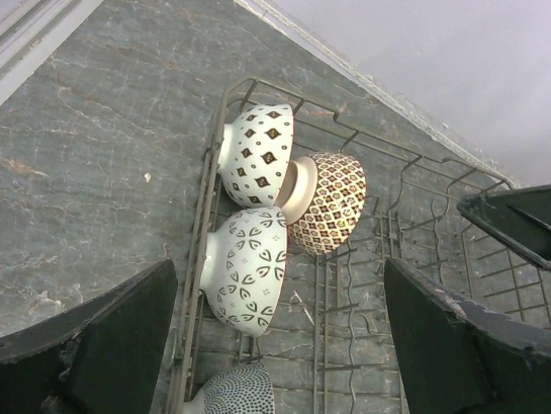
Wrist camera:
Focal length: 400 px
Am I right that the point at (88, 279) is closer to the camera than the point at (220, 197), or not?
Yes

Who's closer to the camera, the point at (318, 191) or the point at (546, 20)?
point at (318, 191)

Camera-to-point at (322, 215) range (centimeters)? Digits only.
37.5

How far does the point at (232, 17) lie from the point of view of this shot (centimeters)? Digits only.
57.0

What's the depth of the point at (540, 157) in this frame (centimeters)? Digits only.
64.7

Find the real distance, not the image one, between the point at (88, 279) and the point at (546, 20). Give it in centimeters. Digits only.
60.4

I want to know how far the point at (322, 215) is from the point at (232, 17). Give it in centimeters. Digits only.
35.6

